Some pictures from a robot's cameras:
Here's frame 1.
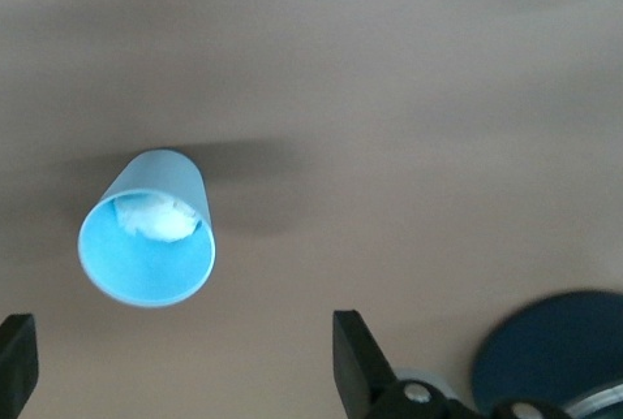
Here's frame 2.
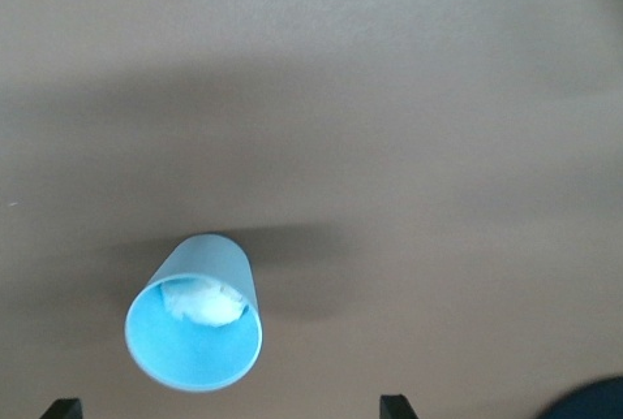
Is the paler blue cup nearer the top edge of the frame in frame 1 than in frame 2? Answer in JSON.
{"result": "yes"}

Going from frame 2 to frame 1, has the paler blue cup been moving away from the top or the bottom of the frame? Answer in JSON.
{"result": "the bottom"}

